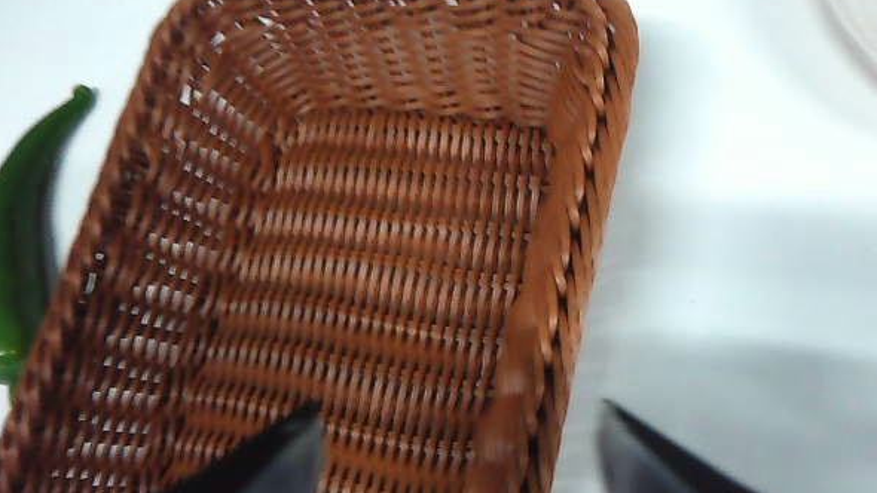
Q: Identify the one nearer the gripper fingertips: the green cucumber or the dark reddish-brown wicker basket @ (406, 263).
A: The dark reddish-brown wicker basket.
